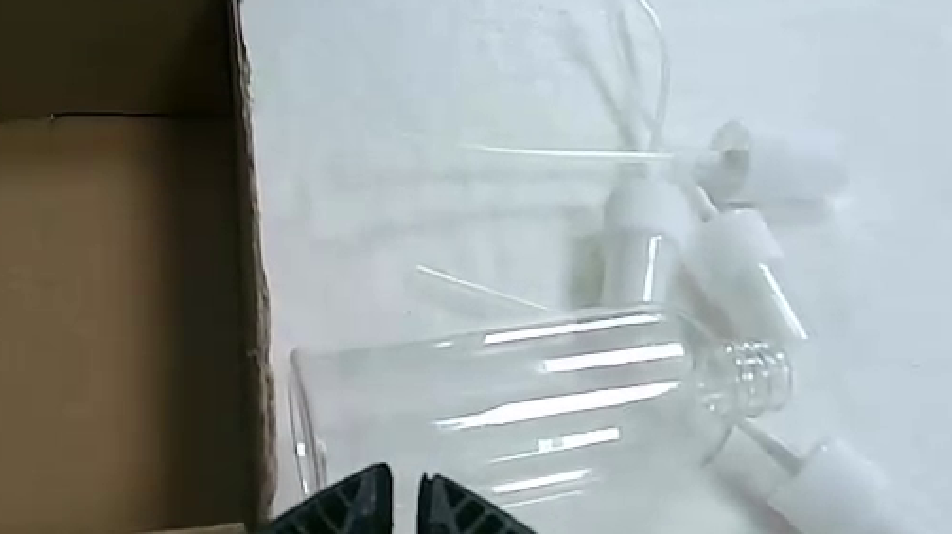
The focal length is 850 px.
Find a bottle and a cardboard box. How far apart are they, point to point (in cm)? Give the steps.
Bottle: pixel (559, 408), depth ≈ 21.6 cm
Cardboard box: pixel (44, 372), depth ≈ 20.0 cm
Difference across the image ≈ 12.3 cm
Depth difference = 21.6 - 20.0 = 1.6 cm
Total distance = √(difference across the image² + depth difference²) = √(12.3² + 1.6²) = 12.4 cm
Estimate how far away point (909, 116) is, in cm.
29.7
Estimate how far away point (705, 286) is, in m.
0.236
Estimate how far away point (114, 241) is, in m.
0.221
